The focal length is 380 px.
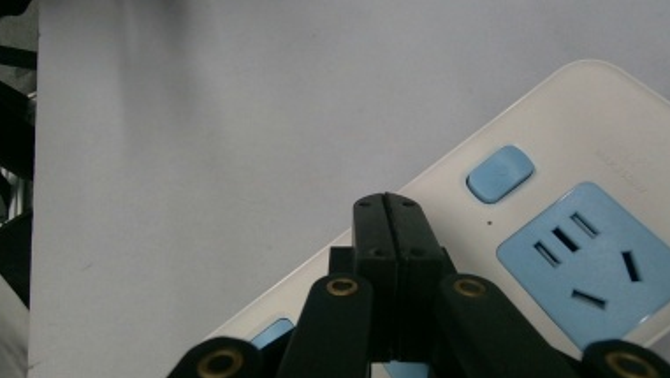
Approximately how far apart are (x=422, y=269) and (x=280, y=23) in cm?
16.8

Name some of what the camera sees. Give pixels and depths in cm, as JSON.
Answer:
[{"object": "strip", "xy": [535, 250], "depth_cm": 10.1}, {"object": "socket", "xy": [593, 264], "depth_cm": 9.6}, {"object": "blue button", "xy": [500, 173], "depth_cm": 11.0}]

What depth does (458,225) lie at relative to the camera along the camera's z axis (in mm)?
109

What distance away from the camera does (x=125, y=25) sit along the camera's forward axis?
0.234m

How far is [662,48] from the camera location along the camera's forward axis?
0.459ft

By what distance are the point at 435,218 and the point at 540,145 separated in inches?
1.49

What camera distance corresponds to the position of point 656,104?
0.106m

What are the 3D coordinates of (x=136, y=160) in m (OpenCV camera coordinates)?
(-0.098, -0.014, 0.192)

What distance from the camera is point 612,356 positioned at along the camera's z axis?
5.3 centimetres

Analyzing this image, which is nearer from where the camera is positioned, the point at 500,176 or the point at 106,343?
the point at 500,176

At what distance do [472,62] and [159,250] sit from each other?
15.7 centimetres

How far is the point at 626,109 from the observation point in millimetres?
108

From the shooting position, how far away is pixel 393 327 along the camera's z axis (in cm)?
7.5

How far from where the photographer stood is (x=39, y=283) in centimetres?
18.0

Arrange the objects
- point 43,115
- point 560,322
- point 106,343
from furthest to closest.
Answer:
point 43,115
point 106,343
point 560,322

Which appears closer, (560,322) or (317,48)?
(560,322)

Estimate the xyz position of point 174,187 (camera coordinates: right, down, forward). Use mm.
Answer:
(-74, -1, 179)

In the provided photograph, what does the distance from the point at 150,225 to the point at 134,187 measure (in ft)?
0.080
